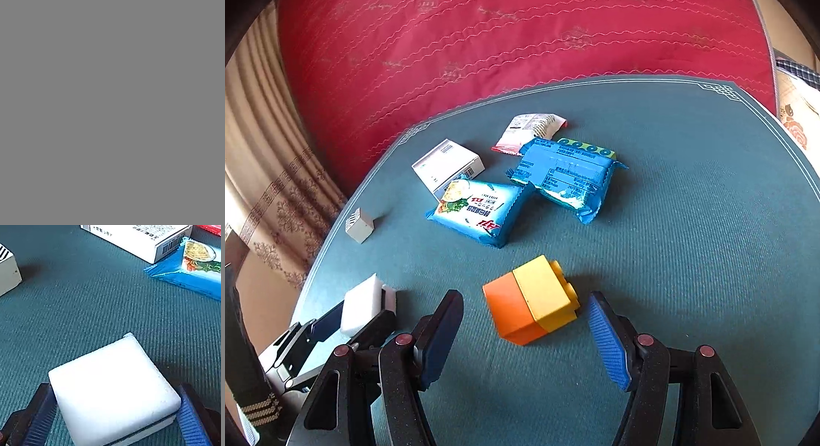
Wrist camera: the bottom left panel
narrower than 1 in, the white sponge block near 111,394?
no

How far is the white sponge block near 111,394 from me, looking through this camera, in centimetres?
approximately 10.7 cm

